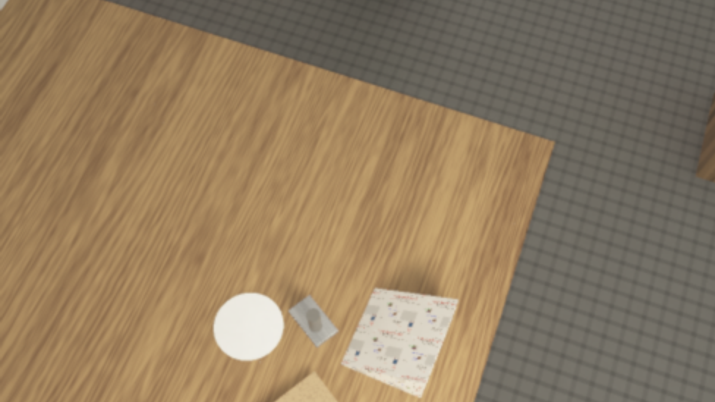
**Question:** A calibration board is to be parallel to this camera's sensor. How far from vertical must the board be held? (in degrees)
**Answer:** 64

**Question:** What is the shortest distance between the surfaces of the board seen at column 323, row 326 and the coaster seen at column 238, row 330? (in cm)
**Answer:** 1.0

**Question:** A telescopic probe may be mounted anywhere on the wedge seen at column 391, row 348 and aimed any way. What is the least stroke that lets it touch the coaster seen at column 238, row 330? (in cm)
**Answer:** 8.8

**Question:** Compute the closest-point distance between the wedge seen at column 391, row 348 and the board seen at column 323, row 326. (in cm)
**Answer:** 2.1

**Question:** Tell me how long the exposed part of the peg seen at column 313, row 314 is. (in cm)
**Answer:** 4.7

